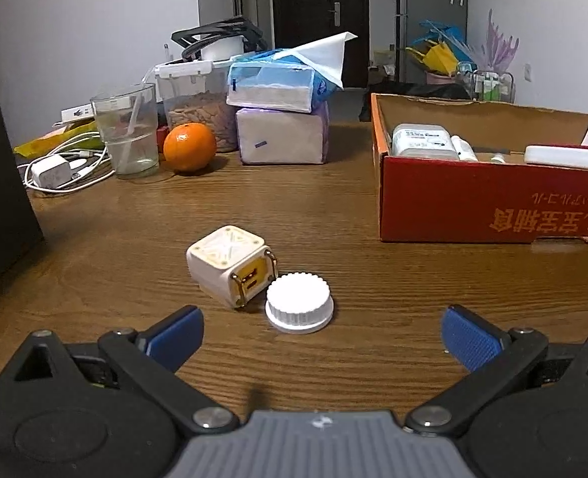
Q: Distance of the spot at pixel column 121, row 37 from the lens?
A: About 233.4 cm.
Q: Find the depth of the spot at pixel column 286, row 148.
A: About 42.0 cm.
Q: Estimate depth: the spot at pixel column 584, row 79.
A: About 100.0 cm.
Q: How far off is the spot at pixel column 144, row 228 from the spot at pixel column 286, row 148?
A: About 18.4 cm.
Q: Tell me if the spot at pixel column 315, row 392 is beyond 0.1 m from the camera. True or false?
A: True.
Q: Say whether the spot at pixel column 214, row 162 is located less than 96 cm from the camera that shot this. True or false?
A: True.
